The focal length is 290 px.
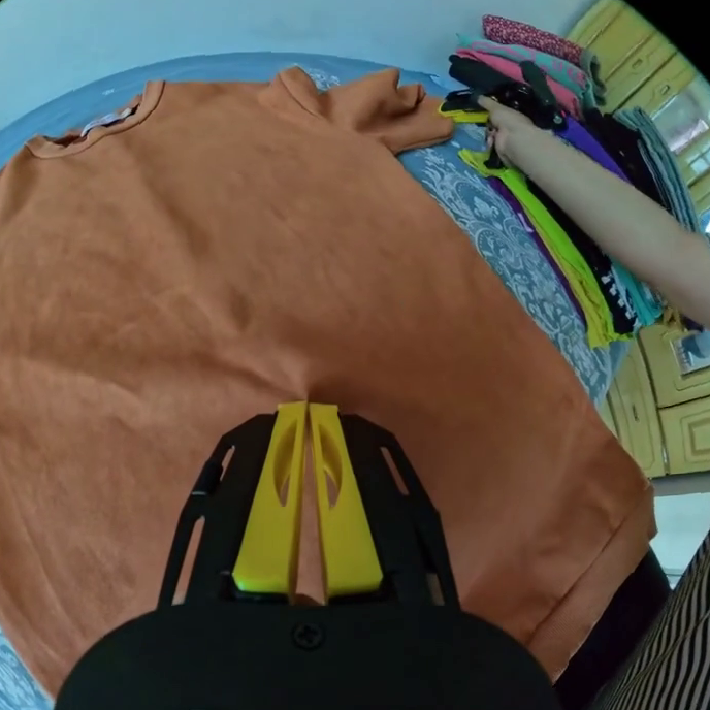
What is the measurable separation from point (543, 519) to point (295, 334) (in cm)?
31.2

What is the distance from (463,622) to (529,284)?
1.533ft

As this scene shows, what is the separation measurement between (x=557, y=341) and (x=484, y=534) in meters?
0.305

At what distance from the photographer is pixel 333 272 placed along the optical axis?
0.262 metres

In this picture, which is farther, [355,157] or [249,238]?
[355,157]

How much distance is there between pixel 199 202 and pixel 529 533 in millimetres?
464

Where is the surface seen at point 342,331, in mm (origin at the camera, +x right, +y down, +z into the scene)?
(-10, -19, 240)

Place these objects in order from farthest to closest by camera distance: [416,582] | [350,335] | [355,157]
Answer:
[355,157] > [350,335] > [416,582]

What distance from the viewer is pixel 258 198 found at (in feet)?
0.887

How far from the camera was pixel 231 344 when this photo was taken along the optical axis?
202 mm

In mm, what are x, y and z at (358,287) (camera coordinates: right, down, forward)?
(4, -61, 265)

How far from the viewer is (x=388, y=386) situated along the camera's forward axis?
236 millimetres

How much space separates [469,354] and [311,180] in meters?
0.256

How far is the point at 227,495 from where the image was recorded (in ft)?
0.234

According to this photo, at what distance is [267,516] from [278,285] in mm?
201

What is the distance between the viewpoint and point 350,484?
0.082 m

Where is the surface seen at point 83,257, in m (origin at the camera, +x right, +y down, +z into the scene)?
(-0.229, -0.102, 0.180)

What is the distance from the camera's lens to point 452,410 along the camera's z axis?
0.251m

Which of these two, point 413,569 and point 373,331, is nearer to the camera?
point 413,569

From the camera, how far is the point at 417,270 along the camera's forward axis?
30.5cm

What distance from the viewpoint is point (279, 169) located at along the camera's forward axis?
0.302 meters

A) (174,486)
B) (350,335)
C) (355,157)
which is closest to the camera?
(174,486)

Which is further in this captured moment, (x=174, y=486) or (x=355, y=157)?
(x=355, y=157)
